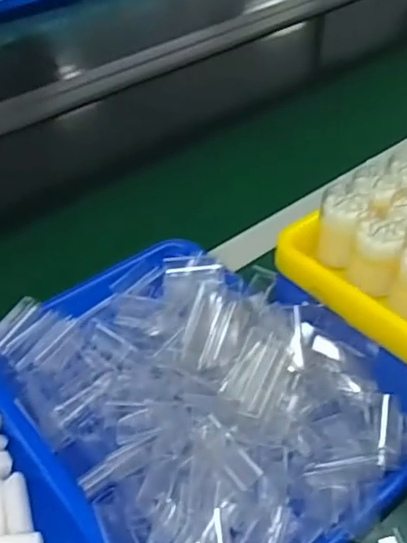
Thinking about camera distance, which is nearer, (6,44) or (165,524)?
(165,524)

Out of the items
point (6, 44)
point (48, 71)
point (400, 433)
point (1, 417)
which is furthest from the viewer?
point (48, 71)

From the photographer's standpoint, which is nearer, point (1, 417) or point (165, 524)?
point (165, 524)

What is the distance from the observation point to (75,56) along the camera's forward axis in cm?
159.1

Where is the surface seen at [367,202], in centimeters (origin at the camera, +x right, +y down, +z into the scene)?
(13.3, -5.5, 47.6)

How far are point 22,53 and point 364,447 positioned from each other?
1368mm

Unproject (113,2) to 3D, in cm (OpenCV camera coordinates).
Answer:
(-21.8, -65.2, 145.5)

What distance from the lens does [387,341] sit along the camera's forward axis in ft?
1.429

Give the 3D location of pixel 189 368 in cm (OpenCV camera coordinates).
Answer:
(-1.0, 7.5, 44.9)

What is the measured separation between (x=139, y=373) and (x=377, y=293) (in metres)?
0.204

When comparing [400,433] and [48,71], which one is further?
[48,71]

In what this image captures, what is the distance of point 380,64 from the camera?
1232 mm

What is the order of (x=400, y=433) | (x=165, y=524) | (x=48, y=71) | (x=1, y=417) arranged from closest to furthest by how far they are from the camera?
(x=165, y=524)
(x=400, y=433)
(x=1, y=417)
(x=48, y=71)

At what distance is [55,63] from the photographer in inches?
62.77

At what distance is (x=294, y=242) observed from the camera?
0.495 meters

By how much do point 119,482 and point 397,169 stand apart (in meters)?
0.343

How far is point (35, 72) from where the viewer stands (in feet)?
5.147

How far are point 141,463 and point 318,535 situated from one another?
13.3cm

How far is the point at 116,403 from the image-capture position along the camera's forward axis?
46.5cm

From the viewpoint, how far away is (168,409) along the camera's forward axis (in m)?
0.435

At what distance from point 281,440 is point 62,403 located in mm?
181

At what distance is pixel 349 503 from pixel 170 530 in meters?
0.124

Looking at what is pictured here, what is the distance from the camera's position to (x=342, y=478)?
0.422 m
